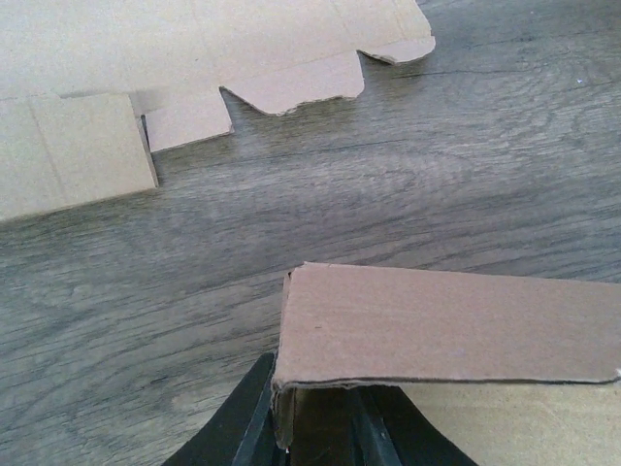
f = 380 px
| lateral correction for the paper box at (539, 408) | right |
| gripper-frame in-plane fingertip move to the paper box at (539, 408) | right by 9.3 centimeters, then down by 5.9 centimeters |
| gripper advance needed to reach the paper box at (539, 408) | 4.0 centimeters |
